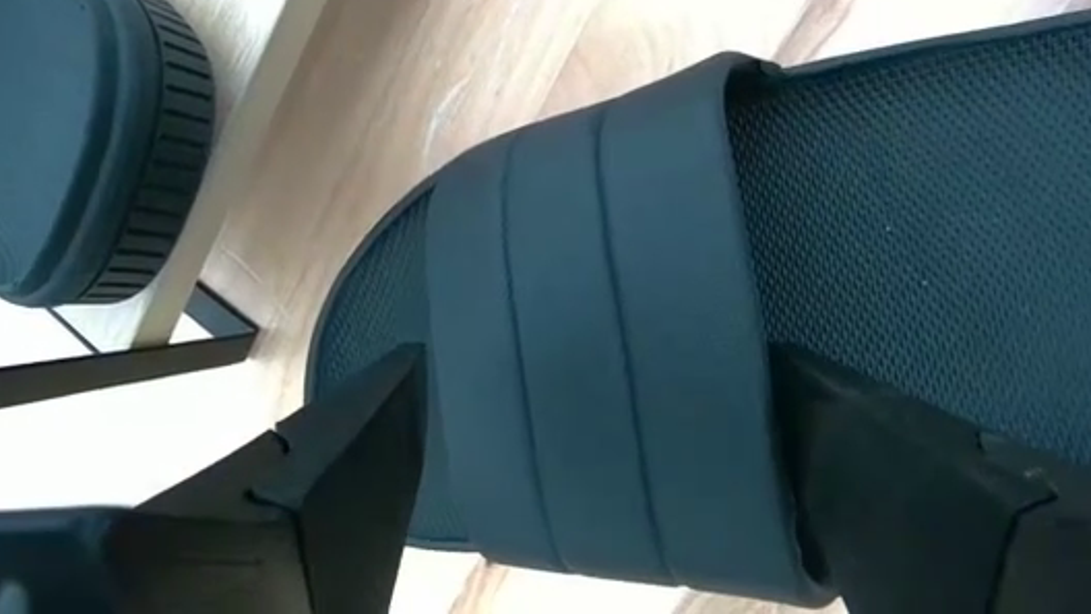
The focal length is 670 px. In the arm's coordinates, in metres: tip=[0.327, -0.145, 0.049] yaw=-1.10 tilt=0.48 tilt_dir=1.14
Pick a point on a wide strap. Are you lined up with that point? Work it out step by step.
Wide strap: pixel (600, 348)
Going straight down, the gripper lands at: (596, 365)
Offset right in the picture ≈ 0.000 m
Offset up in the picture ≈ 0.003 m
Picture right, in the arm's axes = (cos(yaw), sin(yaw)) = (cos(-1.10), sin(-1.10)) = (0.454, -0.891)
Picture up, in the arm's axes = (-sin(yaw), cos(yaw)) = (0.891, 0.454)
Move = offset right × picture right + offset up × picture up = 0.000 × (0.454, -0.891) + 0.003 × (0.891, 0.454) = (0.003, 0.001) m
New position = tip + move = (0.327, -0.145) + (0.003, 0.001) = (0.330, -0.144) m
Length of the move = √(0.003² + 0.001²) = 0.003 m
Lined up (within 0.02 m)? 0.003 < 0.02, so yes
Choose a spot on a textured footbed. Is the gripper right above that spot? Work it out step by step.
Textured footbed: pixel (963, 166)
Going straight down, the gripper lands at: (596, 365)
Offset right in the picture ≈ 0.062 m
Offset up in the picture ≈ 0.034 m
Picture right, in the arm's axes = (cos(yaw), sin(yaw)) = (cos(-1.10), sin(-1.10)) = (0.454, -0.891)
Picture up, in the arm's axes = (-sin(yaw), cos(yaw)) = (0.891, 0.454)
Move = offset right × picture right + offset up × picture up = 0.062 × (0.454, -0.891) + 0.034 × (0.891, 0.454) = (0.058, -0.040) m
New position = tip + move = (0.327, -0.145) + (0.058, -0.040) = (0.385, -0.185) m
Length of the move = √(0.058² + (-0.040)²) = 0.070 m
Lined up (within 0.02 m)? 0.070 ≥ 0.02, so no
